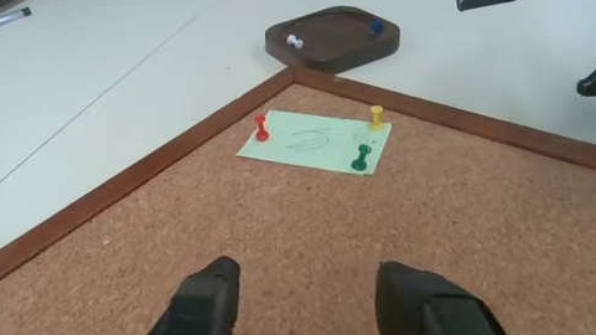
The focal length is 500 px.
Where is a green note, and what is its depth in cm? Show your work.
Location: (314, 142)
Endpoints: (250, 134), (383, 149)
Size in the image = √((383 − 250)² + (149 − 134)²) = 134 px
Real size ≈ 7.5 cm
Distance = focal length × real size ÷ size in the image = 500 × 7.5 ÷ 134 = 28.0 cm
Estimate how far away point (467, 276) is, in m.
0.192
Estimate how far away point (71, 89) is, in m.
0.406
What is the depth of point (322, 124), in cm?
28.6
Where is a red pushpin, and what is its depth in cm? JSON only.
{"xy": [260, 128], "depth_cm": 27.8}
